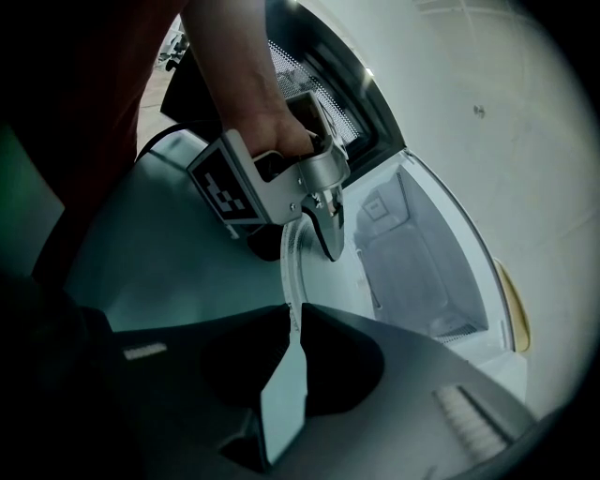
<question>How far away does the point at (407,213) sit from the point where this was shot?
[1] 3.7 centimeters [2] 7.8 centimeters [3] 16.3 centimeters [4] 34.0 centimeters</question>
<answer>[4] 34.0 centimeters</answer>
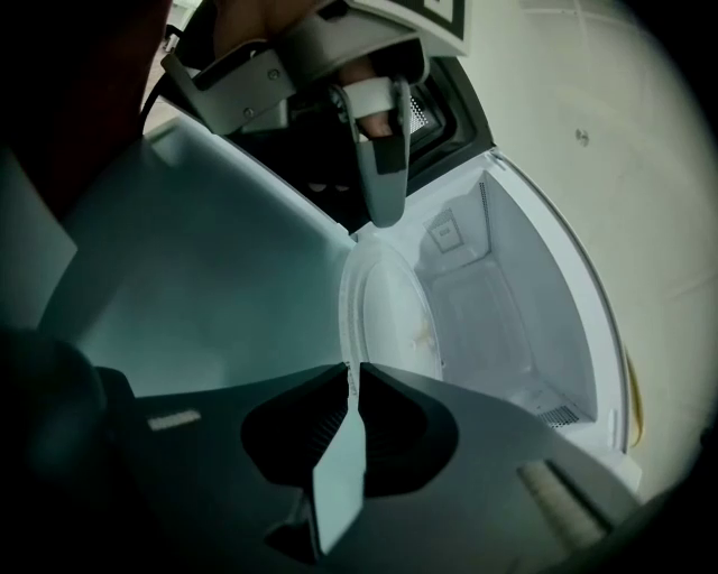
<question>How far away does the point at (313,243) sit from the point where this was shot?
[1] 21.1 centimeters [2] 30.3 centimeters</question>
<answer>[1] 21.1 centimeters</answer>
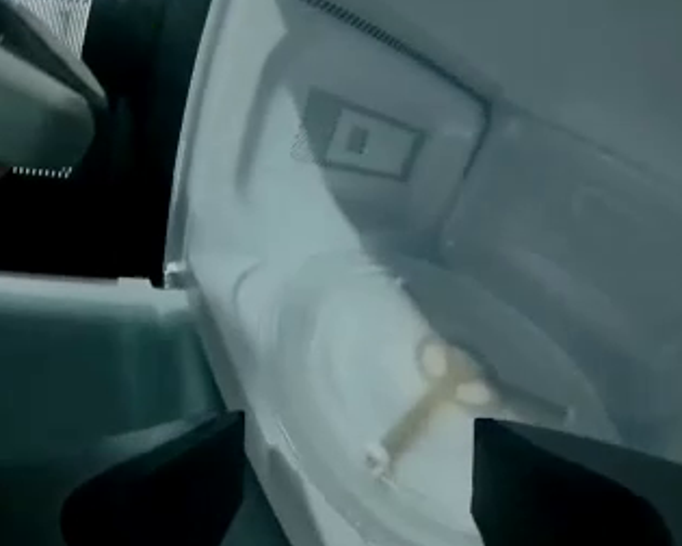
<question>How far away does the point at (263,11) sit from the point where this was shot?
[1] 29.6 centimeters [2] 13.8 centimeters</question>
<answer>[2] 13.8 centimeters</answer>
